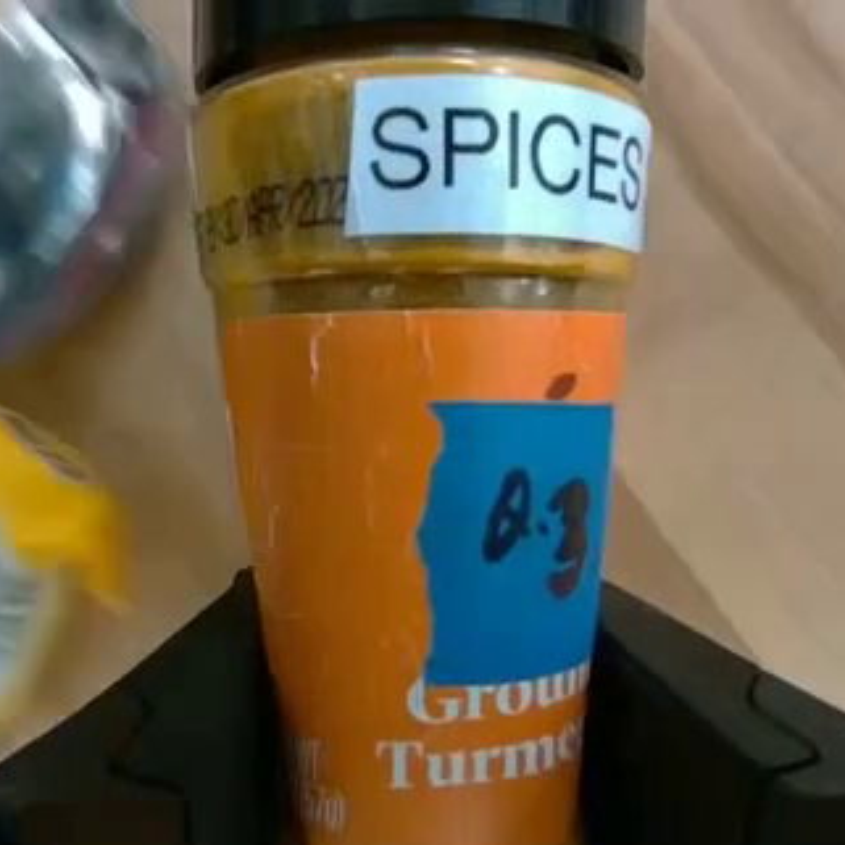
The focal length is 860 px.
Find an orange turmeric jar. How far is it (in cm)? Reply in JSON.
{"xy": [417, 527], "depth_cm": 7.1}
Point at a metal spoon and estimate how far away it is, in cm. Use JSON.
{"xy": [11, 172], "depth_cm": 11.4}
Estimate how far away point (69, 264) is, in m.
0.116
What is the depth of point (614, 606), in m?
0.096
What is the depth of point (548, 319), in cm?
7.0
